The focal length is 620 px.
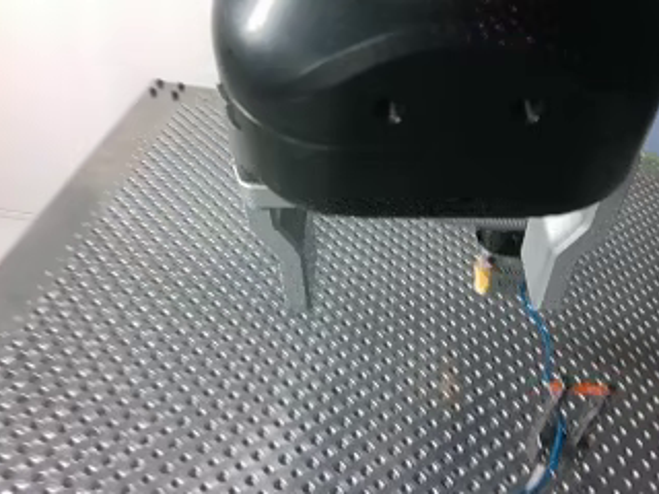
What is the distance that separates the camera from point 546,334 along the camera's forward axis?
0.58m

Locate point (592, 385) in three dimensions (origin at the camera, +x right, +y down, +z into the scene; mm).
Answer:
(233, 124, 539)

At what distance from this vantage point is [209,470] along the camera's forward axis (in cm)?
44.9

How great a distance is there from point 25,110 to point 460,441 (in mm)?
1417

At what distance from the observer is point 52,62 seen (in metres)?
1.45

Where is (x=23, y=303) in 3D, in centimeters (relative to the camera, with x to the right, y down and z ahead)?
(-26.3, 4.9, 56.3)

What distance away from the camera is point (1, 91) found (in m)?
1.52

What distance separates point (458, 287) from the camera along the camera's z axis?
0.63 meters

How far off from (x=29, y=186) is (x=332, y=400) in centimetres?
143.9

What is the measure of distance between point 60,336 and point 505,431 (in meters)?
0.37

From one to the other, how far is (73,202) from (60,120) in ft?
3.17

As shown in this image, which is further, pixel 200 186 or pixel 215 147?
pixel 215 147

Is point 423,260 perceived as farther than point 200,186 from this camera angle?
No

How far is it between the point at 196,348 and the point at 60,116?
1.20 meters

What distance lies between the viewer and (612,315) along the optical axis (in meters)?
0.62

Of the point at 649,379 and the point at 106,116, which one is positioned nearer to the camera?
the point at 649,379

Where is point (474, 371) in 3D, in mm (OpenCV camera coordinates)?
(128, 110, 542)

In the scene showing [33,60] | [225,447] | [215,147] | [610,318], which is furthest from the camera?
[33,60]

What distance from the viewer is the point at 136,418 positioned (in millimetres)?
478

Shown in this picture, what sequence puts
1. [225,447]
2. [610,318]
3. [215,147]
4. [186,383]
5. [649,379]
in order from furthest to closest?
[215,147], [610,318], [649,379], [186,383], [225,447]

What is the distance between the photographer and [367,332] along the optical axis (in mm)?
570

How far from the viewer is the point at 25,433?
46.2 centimetres

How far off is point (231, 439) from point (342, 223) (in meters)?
0.30
